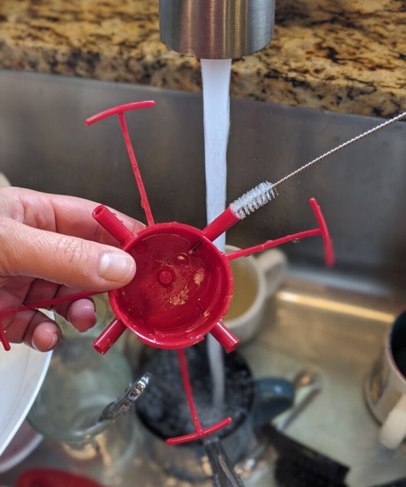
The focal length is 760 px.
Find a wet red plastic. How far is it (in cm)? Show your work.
Pixel: (174, 289)
Edge pixels: (165, 224), (182, 346)
Span in the image = √((182 - 165)² + (346 - 224)²) = 123 px
Actual span ≈ 5.6 cm
Depth = focal length · actual span / span in the image = 760 · 5.6 / 123 = 34.6 cm
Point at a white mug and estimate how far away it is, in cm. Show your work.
Pixel: (252, 290)
Edge pixels: (237, 336), (266, 250)
Span in the image = √((266 - 237)² + (336 - 250)²) = 91 px
Actual span ≈ 5.9 cm
Depth = focal length · actual span / span in the image = 760 · 5.9 / 91 = 49.3 cm
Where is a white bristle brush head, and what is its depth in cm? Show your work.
Pixel: (253, 199)
Edge pixels: (233, 213), (273, 186)
Span in the image = √((273 - 233)² + (213 - 186)²) = 48 px
Actual span ≈ 2.2 cm
Depth = focal length · actual span / span in the image = 760 · 2.2 / 48 = 34.8 cm
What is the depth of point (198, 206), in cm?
41.9
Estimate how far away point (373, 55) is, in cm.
44.5
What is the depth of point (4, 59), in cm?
48.1
